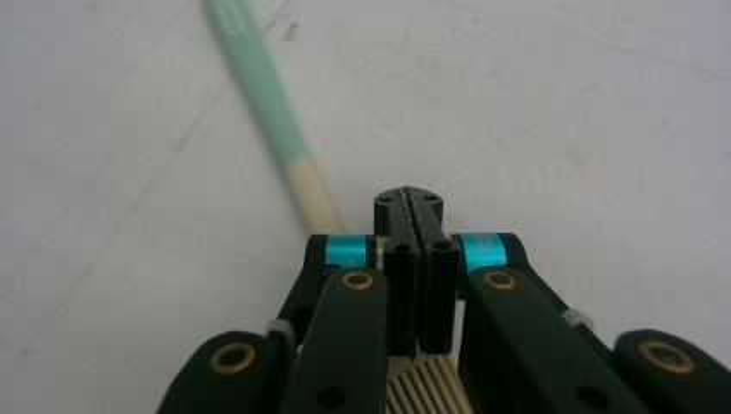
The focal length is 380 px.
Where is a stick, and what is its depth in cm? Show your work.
Position in the image: (259, 85)
Endpoints: (257, 122), (291, 108)
Apparent size = √((291 - 257)² + (122 - 108)²) = 37 px
Actual size ≈ 1.3 cm
Depth = focal length × actual size / apparent size = 380 × 1.3 / 37 = 13.4 cm
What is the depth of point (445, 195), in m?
0.120
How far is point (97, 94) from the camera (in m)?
0.139
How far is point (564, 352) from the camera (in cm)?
5.1
